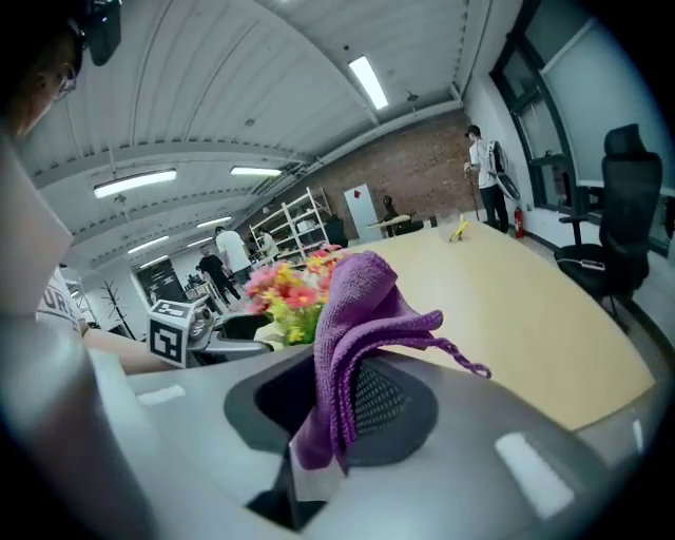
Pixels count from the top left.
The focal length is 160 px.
In this picture, how far from the camera is pixel 211,185?
=> Approximately 10.3 ft.
How far off is pixel 229,264 from whoever took this picture?
=> Approximately 9.1 ft.
At which pixel can you see the cloth, and how far away, in feet? Not visible? Then just say "unknown".
=> 354,305, 0.3 ft
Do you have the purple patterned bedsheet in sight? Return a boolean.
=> False
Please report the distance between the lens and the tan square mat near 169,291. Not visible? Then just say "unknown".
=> unknown
